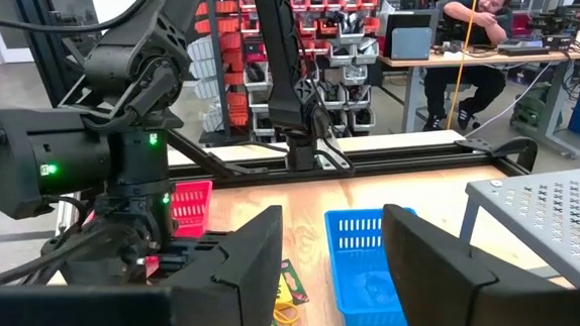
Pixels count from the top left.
1. In this image, which is closer: the point at (395, 257) or the point at (276, 87)?
Options: the point at (276, 87) | the point at (395, 257)
the point at (395, 257)
2. The point at (304, 255) or the point at (481, 127): which one is farther away from the camera?
Options: the point at (481, 127) | the point at (304, 255)
the point at (481, 127)
3. how far away is the point at (298, 227) from the camera in this shot
Options: 47.9cm | 30.0cm | 18.8cm
47.9cm
4. I want the depth gap: how far behind the point at (281, 129) is the point at (379, 126)?
Options: 145.5cm | 238.9cm
238.9cm
5. How far from the point at (304, 255) is the point at (379, 126)?
Options: 401.4cm | 599.1cm | 269.0cm | 180.2cm
269.0cm
